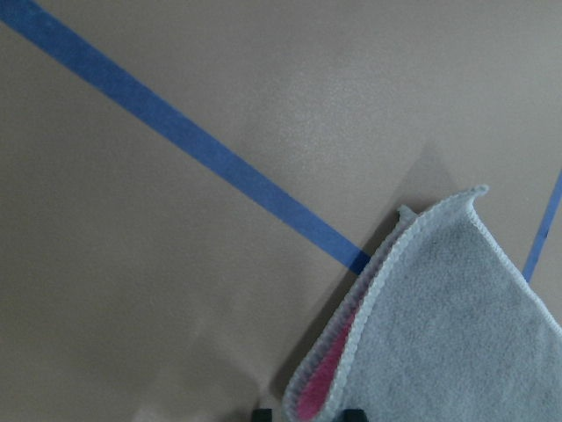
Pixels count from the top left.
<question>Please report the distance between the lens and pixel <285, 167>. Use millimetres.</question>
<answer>160 millimetres.</answer>
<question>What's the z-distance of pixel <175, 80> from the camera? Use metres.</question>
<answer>0.138 metres.</answer>
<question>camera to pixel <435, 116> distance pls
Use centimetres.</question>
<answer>19.7 centimetres.</answer>
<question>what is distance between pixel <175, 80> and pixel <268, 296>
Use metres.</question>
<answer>0.086 metres.</answer>
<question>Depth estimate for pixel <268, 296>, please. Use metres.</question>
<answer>0.159 metres.</answer>
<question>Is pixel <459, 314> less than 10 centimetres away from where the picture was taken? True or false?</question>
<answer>False.</answer>
